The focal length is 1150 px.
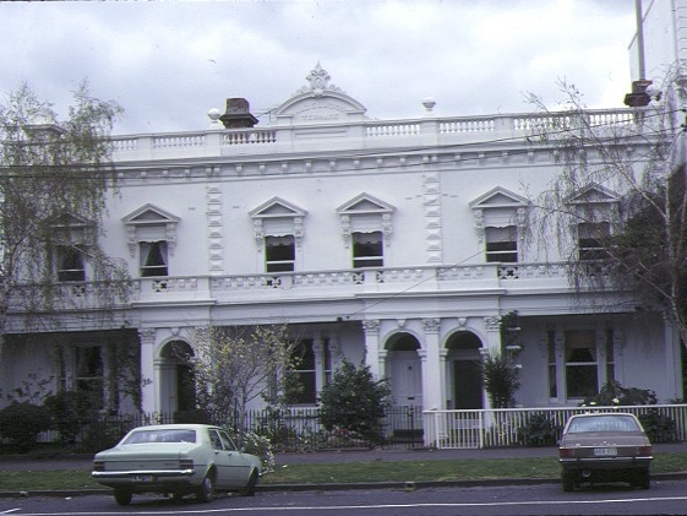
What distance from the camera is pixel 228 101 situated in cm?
4110

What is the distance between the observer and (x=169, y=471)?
1848 cm

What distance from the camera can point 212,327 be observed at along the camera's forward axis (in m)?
35.0

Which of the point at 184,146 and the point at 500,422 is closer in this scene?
the point at 500,422

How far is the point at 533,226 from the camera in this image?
36497mm

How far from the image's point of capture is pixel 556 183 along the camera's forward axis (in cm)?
3481

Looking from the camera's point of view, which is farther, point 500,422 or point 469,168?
point 469,168

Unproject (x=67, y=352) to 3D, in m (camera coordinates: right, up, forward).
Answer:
(-9.44, -3.23, 39.24)

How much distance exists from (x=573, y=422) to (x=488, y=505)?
436 cm

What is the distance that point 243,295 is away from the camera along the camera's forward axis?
124ft

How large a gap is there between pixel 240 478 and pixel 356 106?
1991 cm

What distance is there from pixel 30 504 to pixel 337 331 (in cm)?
1869

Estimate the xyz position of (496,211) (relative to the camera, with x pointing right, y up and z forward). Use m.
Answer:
(5.03, 1.53, 37.86)

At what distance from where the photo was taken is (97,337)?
39258 millimetres

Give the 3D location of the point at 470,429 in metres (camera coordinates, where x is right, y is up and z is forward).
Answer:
(3.57, -4.81, 32.30)

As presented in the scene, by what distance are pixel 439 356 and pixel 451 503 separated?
17773 mm

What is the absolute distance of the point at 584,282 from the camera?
34.6m

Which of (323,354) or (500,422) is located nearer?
(500,422)

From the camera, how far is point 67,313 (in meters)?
36.9

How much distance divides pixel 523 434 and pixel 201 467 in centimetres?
1467

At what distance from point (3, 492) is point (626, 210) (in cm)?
1970
